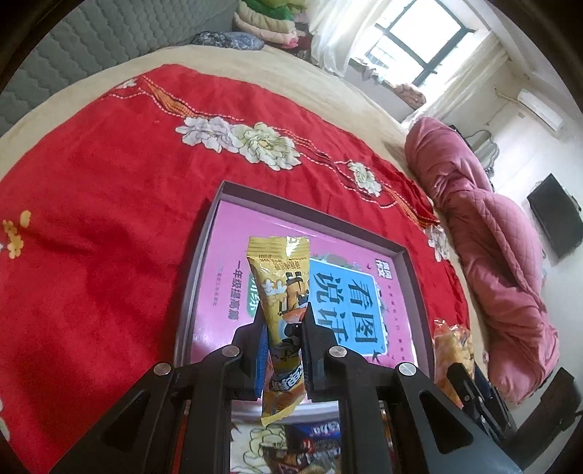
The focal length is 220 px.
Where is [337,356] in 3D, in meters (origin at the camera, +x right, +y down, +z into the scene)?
(0.018, 0.038, 0.074)

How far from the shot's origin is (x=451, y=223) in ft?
2.134

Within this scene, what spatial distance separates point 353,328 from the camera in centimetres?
23.9

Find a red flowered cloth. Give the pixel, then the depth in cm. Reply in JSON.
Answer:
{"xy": [108, 218], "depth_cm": 15.5}

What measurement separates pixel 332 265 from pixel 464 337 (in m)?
0.182

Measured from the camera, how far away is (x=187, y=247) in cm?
19.7

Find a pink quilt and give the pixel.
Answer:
(491, 255)

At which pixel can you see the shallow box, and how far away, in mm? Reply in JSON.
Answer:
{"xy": [196, 263], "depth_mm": 179}

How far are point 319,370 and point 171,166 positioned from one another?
0.870 feet

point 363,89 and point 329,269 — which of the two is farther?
point 363,89

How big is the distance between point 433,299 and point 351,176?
0.284m

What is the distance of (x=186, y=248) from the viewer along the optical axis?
7.72 inches

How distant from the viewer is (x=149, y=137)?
0.786 ft

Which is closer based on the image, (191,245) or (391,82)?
(191,245)

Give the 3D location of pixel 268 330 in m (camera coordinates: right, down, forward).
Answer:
(-0.008, 0.037, 0.098)

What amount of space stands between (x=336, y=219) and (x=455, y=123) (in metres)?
3.433

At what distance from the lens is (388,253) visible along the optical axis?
0.343 m

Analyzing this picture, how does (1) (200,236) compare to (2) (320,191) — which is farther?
(2) (320,191)

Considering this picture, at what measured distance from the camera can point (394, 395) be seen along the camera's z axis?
0.192ft

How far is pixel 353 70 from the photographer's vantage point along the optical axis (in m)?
1.927
